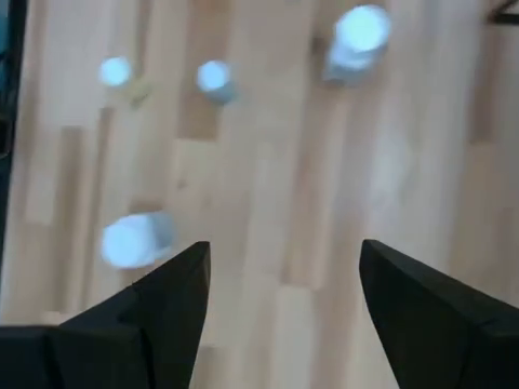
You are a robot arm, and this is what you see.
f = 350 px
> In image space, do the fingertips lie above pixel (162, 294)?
yes
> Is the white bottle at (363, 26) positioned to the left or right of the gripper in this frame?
right
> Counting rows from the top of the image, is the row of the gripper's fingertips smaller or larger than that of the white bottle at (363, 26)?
larger
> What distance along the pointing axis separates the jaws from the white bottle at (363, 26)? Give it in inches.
9.0 in
